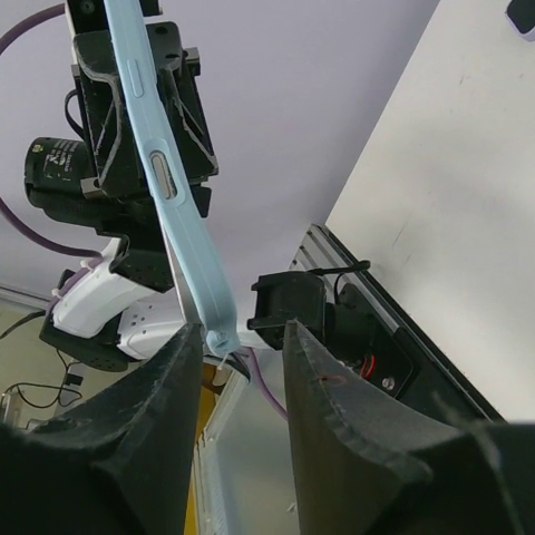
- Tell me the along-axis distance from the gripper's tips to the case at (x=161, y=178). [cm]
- Depth-wise, along the approach, the case at (x=161, y=178) lies in front of the fingers by 4.2 centimeters.
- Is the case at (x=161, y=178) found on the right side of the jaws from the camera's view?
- no
